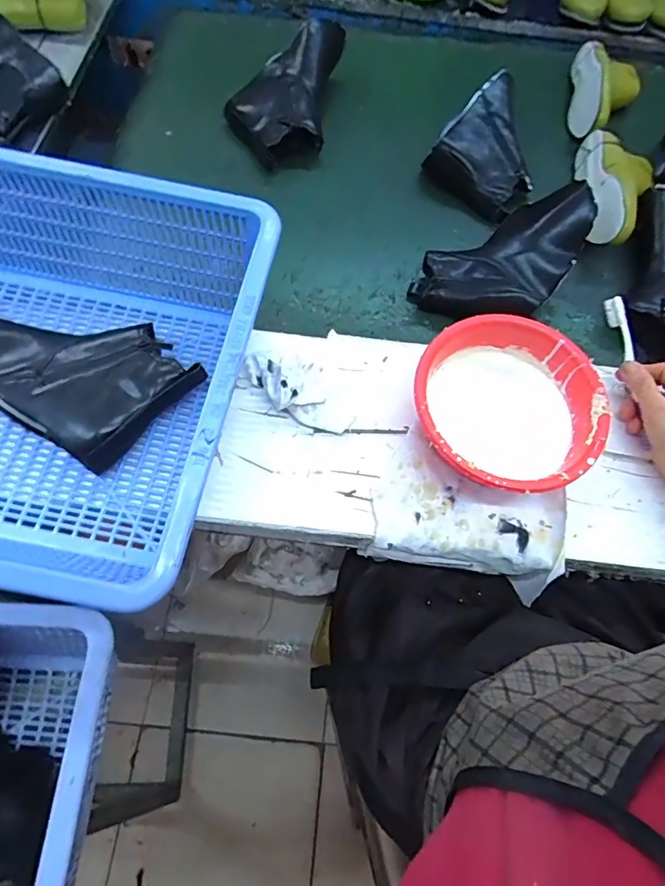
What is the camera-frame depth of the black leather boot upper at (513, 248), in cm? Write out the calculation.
Opposite edges: (407, 298), (597, 208)
Real size across the view ≈ 27.2 cm
Size in pixels = √((597 − 407)² + (298 − 208)²) = 210 px
Focal length ≈ 480 px
Distance = focal length × real size / size in pixels = 480 × 27.2 / 210 = 62.2 cm
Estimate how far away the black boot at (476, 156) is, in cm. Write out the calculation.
Opposite edges: (513, 80), (427, 178)
Real size across the view ≈ 19.6 cm
Size in pixels = √((513 − 427)² + (178 − 80)²) = 130 px
Distance = focal length × real size / size in pixels = 480 × 19.6 / 130 = 72.4 cm
